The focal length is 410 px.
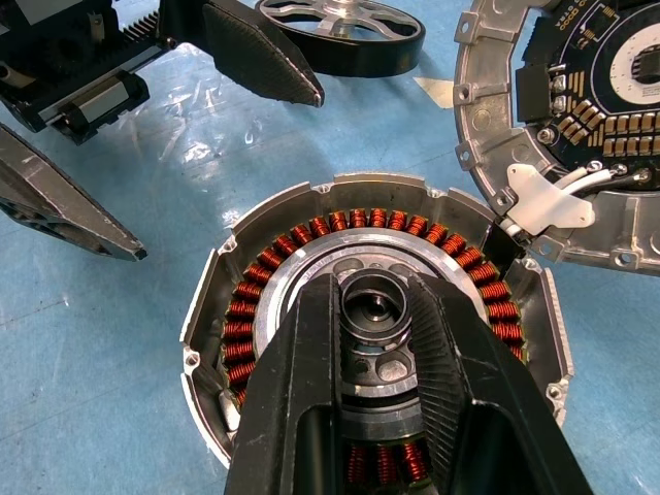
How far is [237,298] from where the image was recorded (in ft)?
0.370

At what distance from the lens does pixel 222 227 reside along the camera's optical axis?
168 millimetres

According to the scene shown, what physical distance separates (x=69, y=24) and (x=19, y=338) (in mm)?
111

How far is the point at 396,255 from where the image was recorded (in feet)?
0.363

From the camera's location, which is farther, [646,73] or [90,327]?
[90,327]

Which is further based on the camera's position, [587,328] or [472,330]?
[587,328]

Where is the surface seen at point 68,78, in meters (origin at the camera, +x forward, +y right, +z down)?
(0.137, -0.087, -0.057)

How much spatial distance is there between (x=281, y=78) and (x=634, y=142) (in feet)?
0.336

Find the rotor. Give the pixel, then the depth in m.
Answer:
[340,31], 0.199 m

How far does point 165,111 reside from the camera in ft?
0.702

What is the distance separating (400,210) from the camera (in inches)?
5.15

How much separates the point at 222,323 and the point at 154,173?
109mm

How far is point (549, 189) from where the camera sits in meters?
0.104

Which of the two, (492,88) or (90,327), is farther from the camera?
(90,327)

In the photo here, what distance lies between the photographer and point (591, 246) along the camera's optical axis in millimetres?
101

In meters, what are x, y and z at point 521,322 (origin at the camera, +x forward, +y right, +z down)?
(0.106, 0.052, 0.020)

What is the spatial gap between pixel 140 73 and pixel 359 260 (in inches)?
7.84

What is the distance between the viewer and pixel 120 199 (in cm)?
18.1
